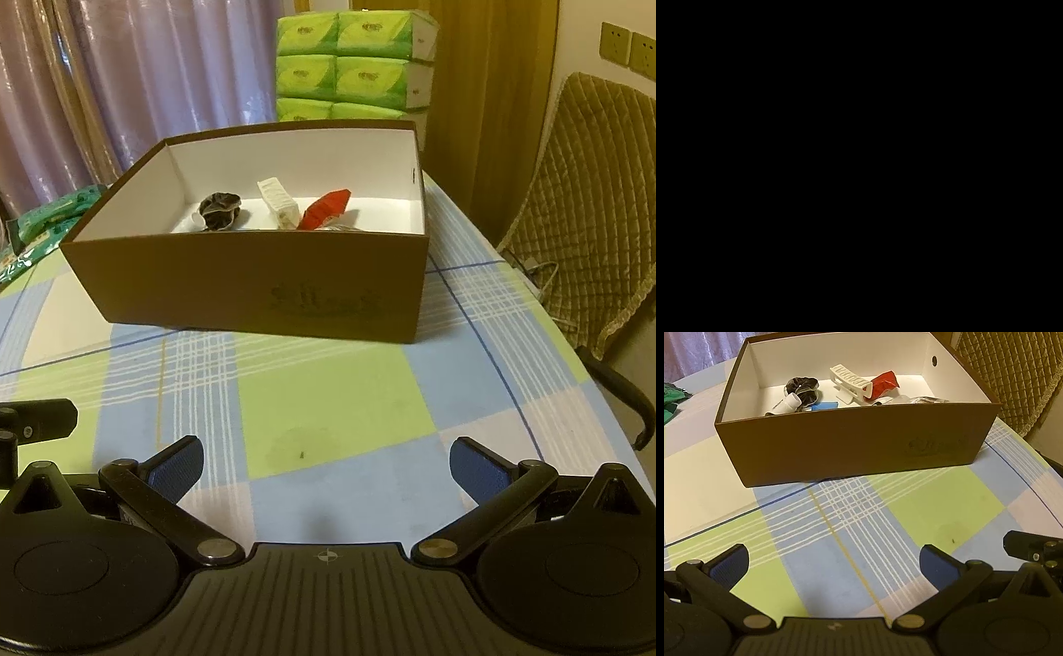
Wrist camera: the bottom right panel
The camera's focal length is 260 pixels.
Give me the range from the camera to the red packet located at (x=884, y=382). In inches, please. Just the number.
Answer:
16.5
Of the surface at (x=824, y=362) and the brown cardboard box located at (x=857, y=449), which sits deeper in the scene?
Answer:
surface at (x=824, y=362)
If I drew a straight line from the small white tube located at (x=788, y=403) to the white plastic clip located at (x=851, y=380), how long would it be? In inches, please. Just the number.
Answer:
4.3
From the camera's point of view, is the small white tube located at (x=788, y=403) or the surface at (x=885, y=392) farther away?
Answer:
surface at (x=885, y=392)
